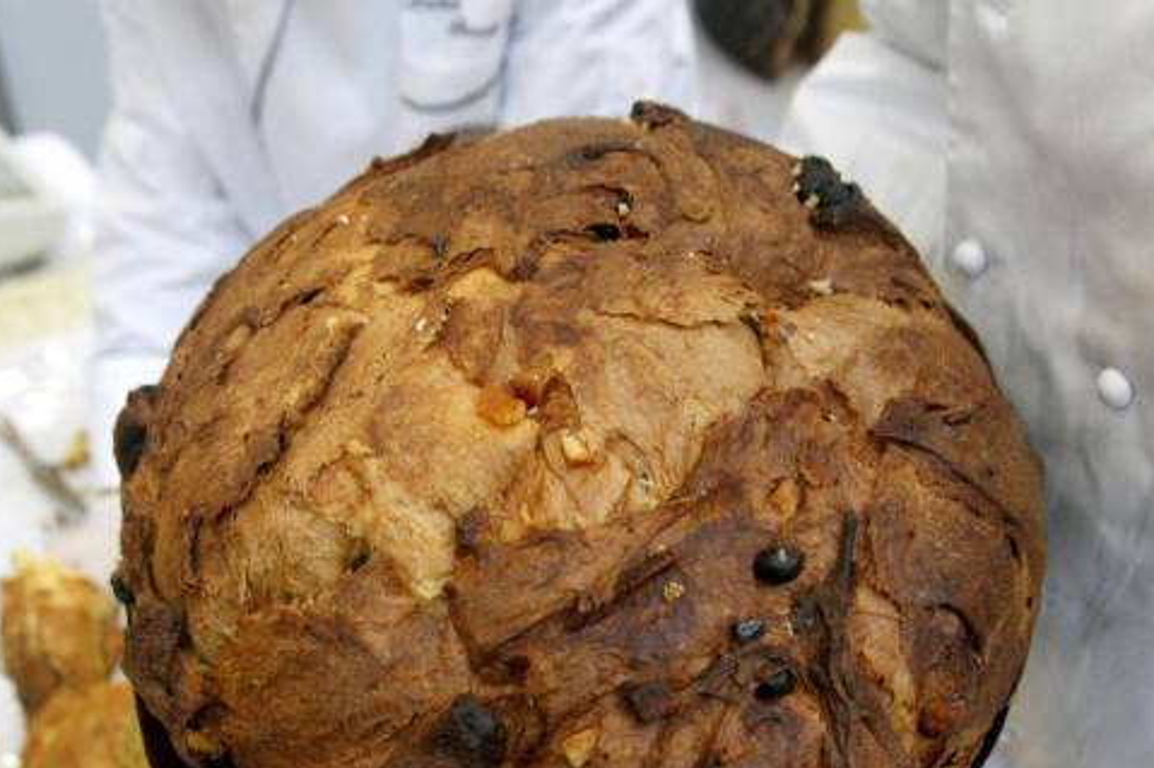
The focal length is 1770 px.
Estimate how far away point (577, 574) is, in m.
0.559
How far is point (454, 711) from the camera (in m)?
0.561
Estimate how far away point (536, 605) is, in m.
0.559
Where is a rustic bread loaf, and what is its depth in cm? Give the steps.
Location: (579, 547)
Opposite edges: (124, 526), (1041, 562)
Size in the image = √((1041 − 124)² + (562 − 526)²) = 918 px
Real size ≈ 30.0 cm
Depth = focal length × real size ÷ size in the image = 1770 × 30.0 ÷ 918 = 57.8 cm
